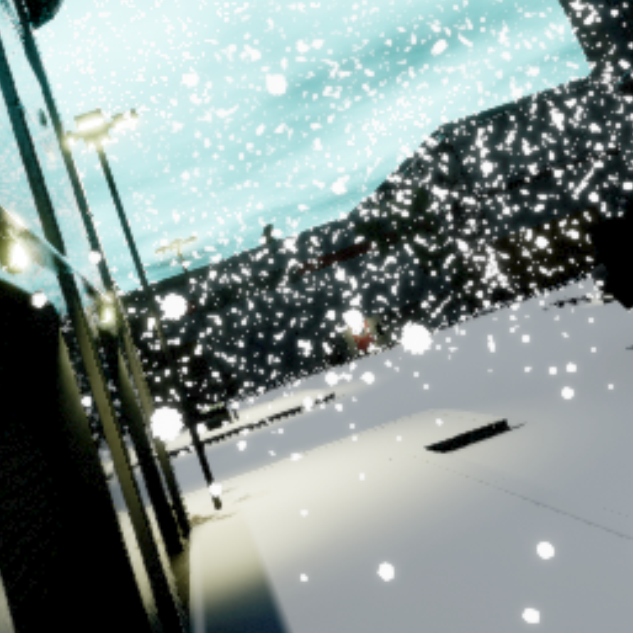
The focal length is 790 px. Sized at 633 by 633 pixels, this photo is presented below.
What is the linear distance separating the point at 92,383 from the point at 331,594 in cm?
402

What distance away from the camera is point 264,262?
6826cm

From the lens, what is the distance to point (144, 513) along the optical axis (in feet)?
33.5

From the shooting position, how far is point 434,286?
7043 cm

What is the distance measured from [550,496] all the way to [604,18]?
108 ft

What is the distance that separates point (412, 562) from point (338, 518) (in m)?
3.76

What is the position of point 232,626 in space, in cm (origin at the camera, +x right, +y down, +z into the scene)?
(-121, 383, 1111)

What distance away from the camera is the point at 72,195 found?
56.7ft

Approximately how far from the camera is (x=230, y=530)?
55.5 ft

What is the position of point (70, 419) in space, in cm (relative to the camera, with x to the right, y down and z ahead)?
(-286, 116, 909)

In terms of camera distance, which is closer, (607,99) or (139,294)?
(139,294)

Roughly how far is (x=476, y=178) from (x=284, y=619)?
64223 millimetres

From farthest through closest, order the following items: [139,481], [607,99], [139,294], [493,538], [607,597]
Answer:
[607,99]
[139,294]
[493,538]
[139,481]
[607,597]

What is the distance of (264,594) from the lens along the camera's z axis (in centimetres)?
1205

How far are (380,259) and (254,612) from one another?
59.4 m

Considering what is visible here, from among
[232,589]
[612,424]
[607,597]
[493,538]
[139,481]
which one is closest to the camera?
[607,597]

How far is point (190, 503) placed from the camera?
21760 mm

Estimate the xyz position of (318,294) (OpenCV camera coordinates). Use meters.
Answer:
(-0.24, -2.27, 68.64)

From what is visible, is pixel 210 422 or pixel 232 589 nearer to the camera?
pixel 232 589

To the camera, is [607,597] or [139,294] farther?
[139,294]

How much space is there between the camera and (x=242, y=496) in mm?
20380

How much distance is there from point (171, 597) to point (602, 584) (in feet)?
15.3

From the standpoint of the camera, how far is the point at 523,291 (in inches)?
2811
